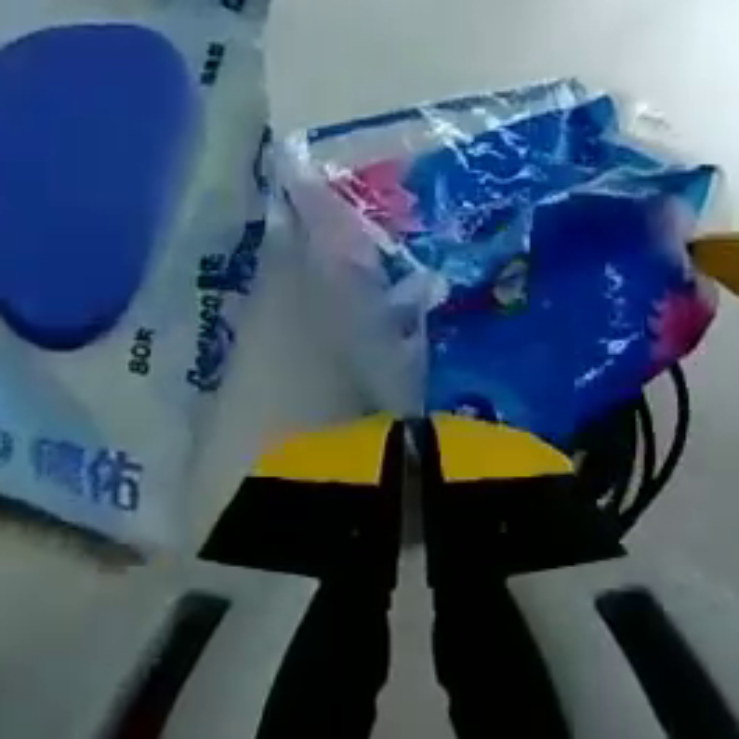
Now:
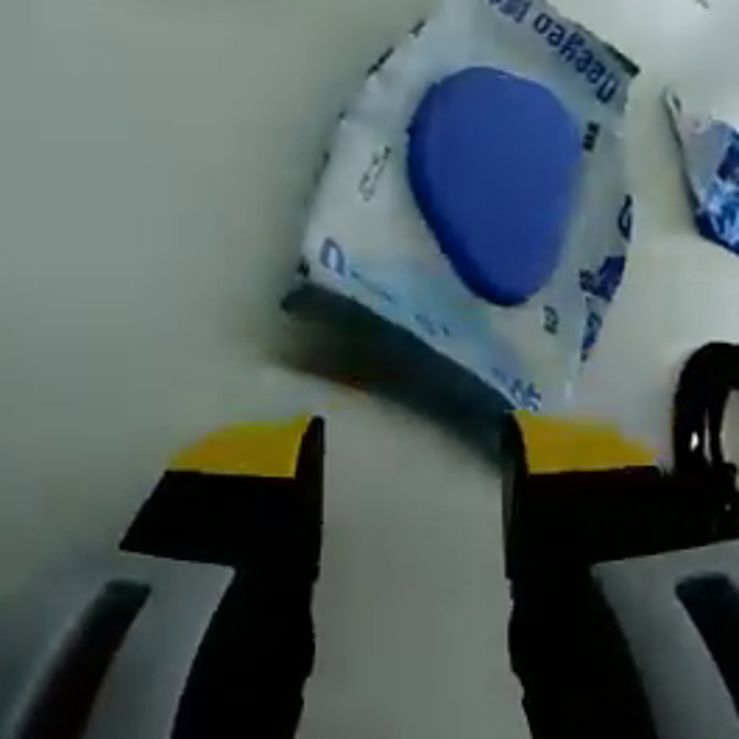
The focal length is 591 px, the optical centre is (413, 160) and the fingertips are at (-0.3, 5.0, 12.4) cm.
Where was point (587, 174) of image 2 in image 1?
[205, 117]
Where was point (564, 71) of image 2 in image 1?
out of view
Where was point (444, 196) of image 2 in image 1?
out of view
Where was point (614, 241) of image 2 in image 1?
[250, 199]
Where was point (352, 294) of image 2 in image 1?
out of view
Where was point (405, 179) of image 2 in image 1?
out of view
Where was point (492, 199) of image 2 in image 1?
[46, 205]
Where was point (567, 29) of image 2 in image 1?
out of view
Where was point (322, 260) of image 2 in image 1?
out of view
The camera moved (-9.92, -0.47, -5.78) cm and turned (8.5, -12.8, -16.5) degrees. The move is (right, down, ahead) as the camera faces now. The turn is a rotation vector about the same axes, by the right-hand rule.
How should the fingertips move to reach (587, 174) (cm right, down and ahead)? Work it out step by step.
Match in image 1: (205, 117)
Lens distortion: small
Without the rotation = (205, 117) rotated by (-8.5, 12.8, 16.5) degrees = (351, 168)
Parallax in x = 351 − 587 = -236 px
Pixels from centre = 351 − 413 = -62 px
Depth = (focal length × move right − pixels from centre × move ahead) ÷ parallax = (591 × (-9.92) − (-62) × (-5.78)) ÷ (-236) = (-5862.72 − 358.36) ÷ (-236) = -6221.08 ÷ (-236) = 26.4 cm
Right of the camera ≈ 8.0 cm
Down from the camera ≈ 0.6 cm
Offset = (right, down, depth) − fingertips = (8.0, 0.6, 26.4) − (-0.3, 5.0, 12.4) = (8.3, -4.4, 14.0) cm
Between the fingers? no
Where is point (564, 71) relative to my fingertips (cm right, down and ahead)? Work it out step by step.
Match in image 1: out of view, so can't triangulate
Depth ≈ 28.0 cm
Right of the camera ≈ 7.4 cm
Down from the camera ≈ -4.4 cm
Offset = (right, down, depth) − fingertips = (7.4, -4.4, 28.0) − (-0.3, 5.0, 12.4) = (7.7, -9.4, 15.6) cm
Between the fingers? no
